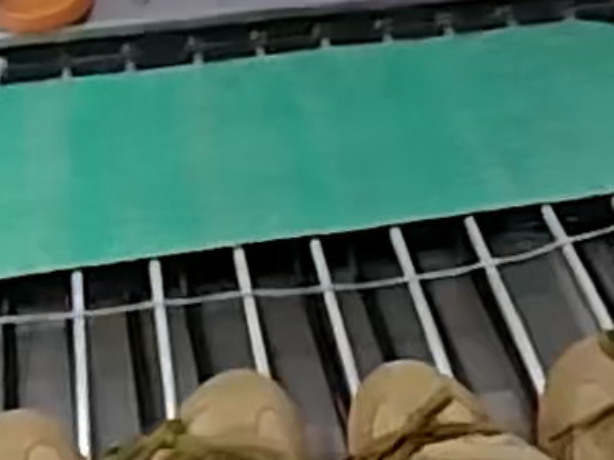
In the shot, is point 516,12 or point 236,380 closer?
point 236,380

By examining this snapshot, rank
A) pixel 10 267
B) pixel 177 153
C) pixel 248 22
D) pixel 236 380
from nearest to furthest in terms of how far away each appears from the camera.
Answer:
1. pixel 236 380
2. pixel 10 267
3. pixel 177 153
4. pixel 248 22

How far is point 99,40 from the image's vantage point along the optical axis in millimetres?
1188

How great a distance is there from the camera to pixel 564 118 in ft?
3.685

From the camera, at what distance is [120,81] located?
1107 mm

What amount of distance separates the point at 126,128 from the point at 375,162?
0.240 meters

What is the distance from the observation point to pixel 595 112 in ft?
3.737

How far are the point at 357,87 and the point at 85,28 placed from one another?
11.64 inches

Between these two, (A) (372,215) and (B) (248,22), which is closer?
(A) (372,215)

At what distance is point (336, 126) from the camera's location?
43.40 inches

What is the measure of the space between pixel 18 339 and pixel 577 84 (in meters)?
0.691

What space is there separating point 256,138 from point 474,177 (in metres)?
0.209

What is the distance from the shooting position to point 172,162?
3.461 ft

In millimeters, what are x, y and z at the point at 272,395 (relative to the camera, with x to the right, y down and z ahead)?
(-24, 113, 788)

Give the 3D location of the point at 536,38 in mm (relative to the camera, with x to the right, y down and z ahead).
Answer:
(249, -209, 1235)

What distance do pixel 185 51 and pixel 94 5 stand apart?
0.110 metres

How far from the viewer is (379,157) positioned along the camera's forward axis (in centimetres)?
106.4

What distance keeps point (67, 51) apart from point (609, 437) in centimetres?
68.7

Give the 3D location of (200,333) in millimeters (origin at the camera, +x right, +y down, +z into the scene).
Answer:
(-123, 119, 1322)

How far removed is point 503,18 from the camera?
1.256 metres

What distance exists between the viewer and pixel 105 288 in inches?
44.38

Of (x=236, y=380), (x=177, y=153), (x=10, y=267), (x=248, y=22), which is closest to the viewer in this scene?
(x=236, y=380)

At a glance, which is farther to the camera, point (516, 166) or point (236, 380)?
point (516, 166)
